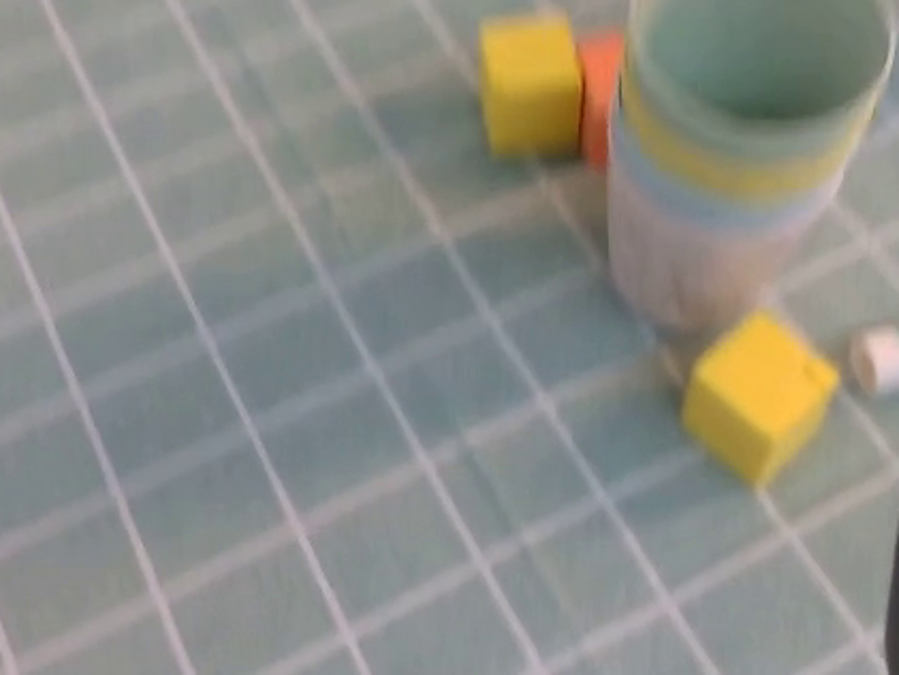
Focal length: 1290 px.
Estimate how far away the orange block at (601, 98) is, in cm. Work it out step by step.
True size ≈ 5.3 cm
Edge pixels: (601, 33), (601, 169)
Size in the image = 169 - 33 = 136 px
Distance = focal length · true size / size in the image = 1290 · 5.3 / 136 = 50.3 cm
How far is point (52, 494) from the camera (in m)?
0.43
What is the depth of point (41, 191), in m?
0.50
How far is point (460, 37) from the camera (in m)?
0.55
